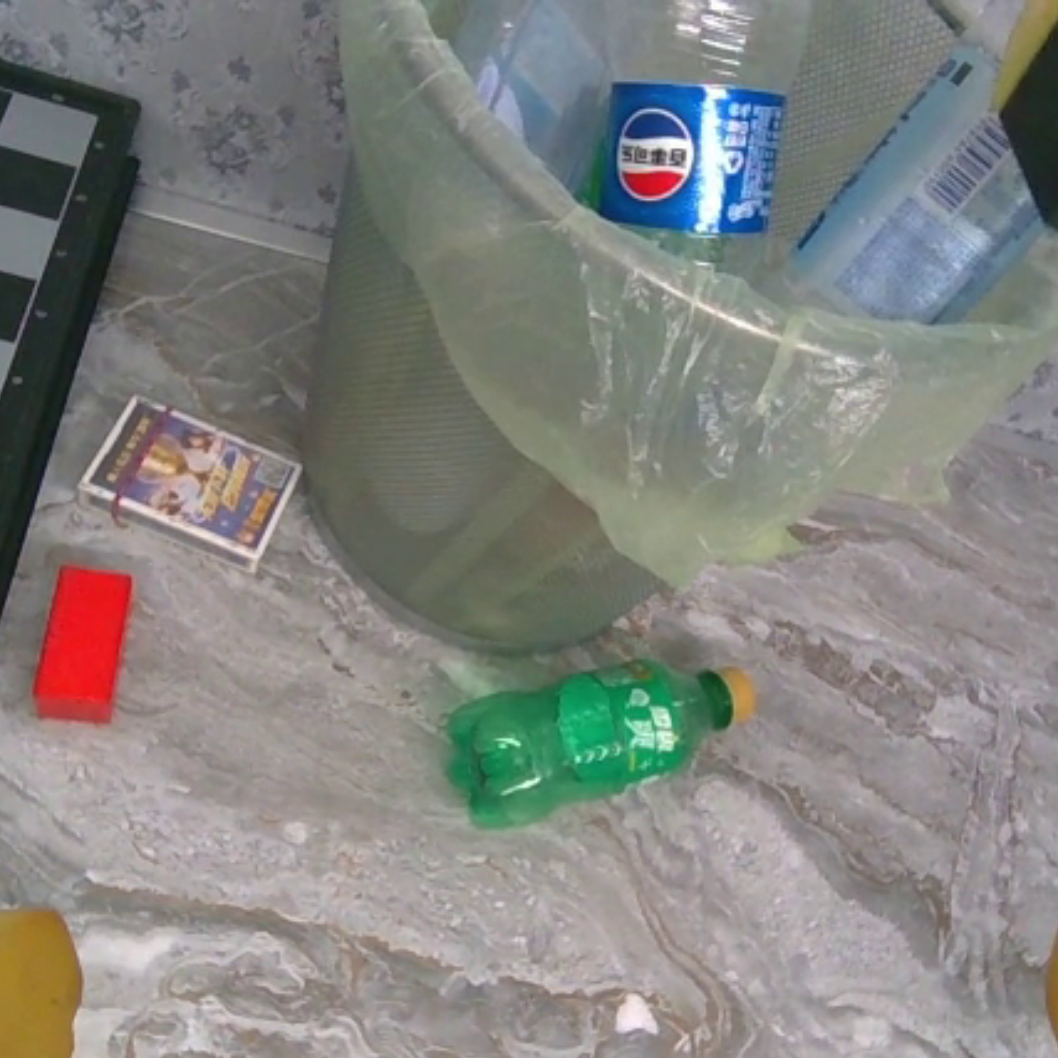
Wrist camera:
Prompt: will need to grip the green bottle at (583, 737), how wide is it
Use a full sentence.
Response: The real width of the green bottle at (583, 737) is roughly 2.3 inches.

Prompt: The green bottle at (583, 737): how long? Use a full sentence.
Response: Measured along its longest side, the green bottle at (583, 737) is about 6.4 inches.

Prompt: how long the small card box is? Use a full sentence.
Response: The real-world length of the small card box comes to approximately 3.5 inches.

Prompt: how far is it the small card box at (189, 481) to the blue-labelled bottle at (695, 154)
Use a full sentence.
Response: Measured point to point, the small card box and the blue-labelled bottle at (695, 154) are 11.3 inches apart.

Prompt: Let me know the depth of the bottle-filled bin. Use a full sentence.
Response: In this image, the depth of the bottle-filled bin is roughly 14.7 inches.

